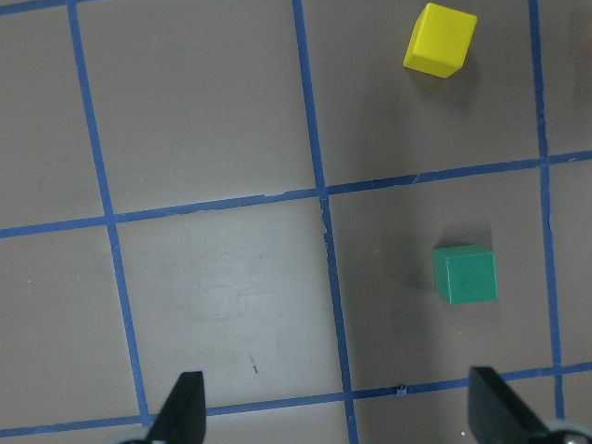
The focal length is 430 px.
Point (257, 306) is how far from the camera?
49.8 centimeters.
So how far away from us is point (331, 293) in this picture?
49.3 centimeters.
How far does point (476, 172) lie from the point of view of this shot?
47.0 centimeters.
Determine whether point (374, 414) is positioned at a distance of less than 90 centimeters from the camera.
Yep.
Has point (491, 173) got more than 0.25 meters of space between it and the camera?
Yep.
